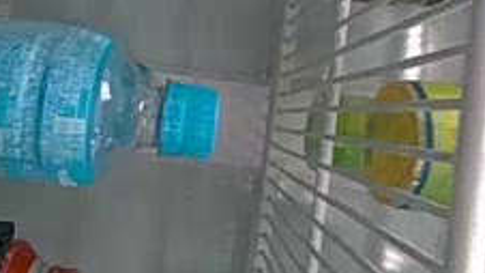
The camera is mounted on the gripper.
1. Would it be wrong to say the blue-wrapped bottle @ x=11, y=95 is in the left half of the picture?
no
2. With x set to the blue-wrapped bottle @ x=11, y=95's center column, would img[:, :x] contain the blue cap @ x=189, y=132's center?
no
